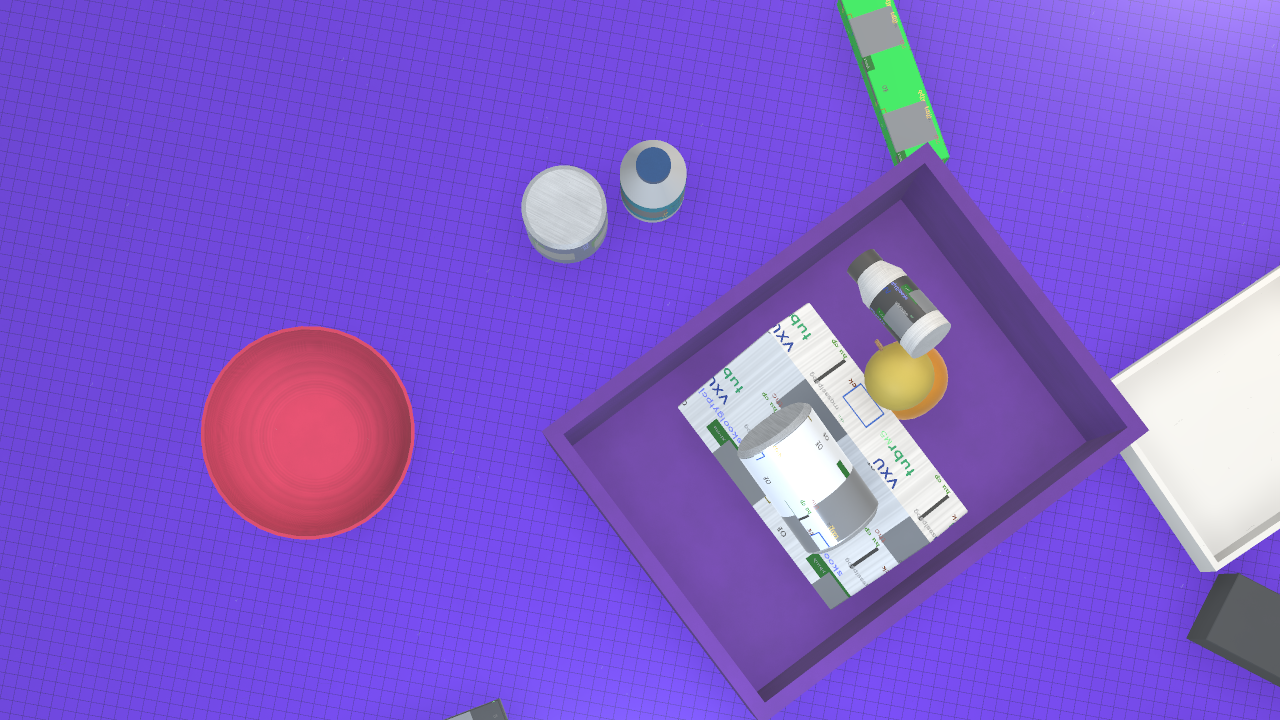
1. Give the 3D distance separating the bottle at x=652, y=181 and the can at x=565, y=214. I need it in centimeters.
9 cm
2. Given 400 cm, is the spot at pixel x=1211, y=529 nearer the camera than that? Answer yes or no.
yes
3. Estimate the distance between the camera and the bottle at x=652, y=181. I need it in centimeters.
243 cm
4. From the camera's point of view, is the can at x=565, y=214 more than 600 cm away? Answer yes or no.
no
